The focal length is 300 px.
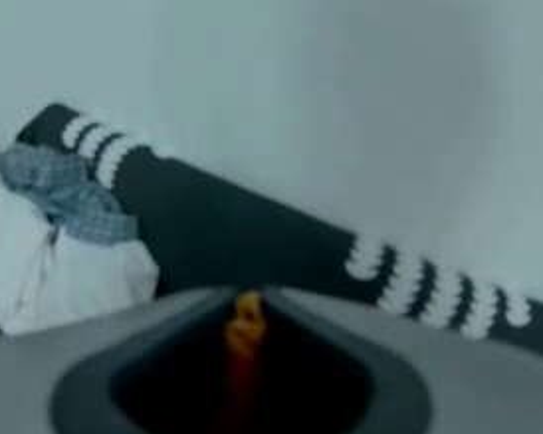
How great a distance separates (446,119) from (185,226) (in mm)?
422

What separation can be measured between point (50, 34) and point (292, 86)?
1.920 ft

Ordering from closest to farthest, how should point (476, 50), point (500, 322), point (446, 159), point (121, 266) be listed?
1. point (476, 50)
2. point (446, 159)
3. point (500, 322)
4. point (121, 266)

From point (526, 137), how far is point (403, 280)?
253 millimetres

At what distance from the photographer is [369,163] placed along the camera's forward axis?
405 millimetres

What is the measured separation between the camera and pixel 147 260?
52.7 cm

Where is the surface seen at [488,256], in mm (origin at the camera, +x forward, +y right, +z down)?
(417, 329, 74)

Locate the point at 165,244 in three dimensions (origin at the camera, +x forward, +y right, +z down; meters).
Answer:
(0.517, -0.186, 0.054)

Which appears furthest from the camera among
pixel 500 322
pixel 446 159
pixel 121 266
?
pixel 121 266

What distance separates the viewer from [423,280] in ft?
1.408

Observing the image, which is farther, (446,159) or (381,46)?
(446,159)

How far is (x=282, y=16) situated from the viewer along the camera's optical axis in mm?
328

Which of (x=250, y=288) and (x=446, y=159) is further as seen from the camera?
(x=250, y=288)

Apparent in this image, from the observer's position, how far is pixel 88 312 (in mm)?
465

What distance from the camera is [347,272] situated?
44.0cm

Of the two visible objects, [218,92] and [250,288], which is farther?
[250,288]

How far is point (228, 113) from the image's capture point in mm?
440

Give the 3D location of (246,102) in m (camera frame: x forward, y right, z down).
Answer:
(0.417, -0.036, -0.169)

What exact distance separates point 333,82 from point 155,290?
499 mm

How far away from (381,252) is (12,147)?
76.8 cm

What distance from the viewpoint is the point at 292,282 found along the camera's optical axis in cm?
46.5

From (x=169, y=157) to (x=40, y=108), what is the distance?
1.608 feet

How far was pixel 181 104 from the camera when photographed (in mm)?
461
